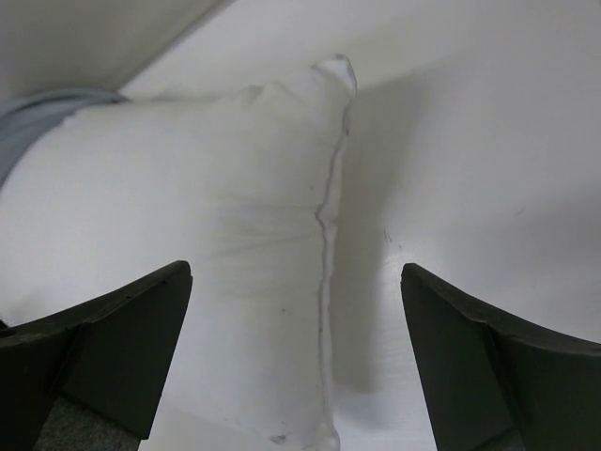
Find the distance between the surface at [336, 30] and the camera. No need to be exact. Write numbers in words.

forty centimetres

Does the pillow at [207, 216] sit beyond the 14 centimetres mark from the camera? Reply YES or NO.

YES

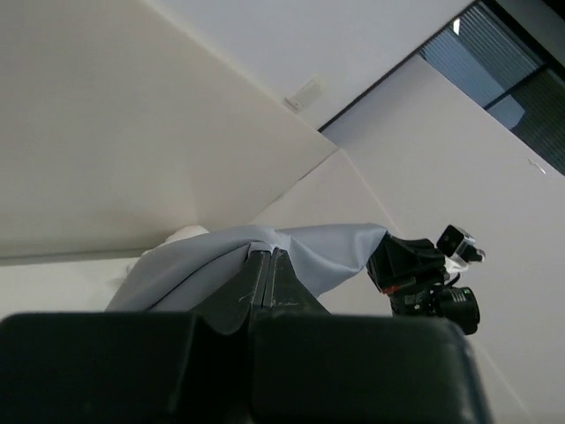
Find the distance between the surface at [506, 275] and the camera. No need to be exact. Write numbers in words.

eighty-seven centimetres

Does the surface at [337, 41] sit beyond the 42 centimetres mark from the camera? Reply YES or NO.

YES

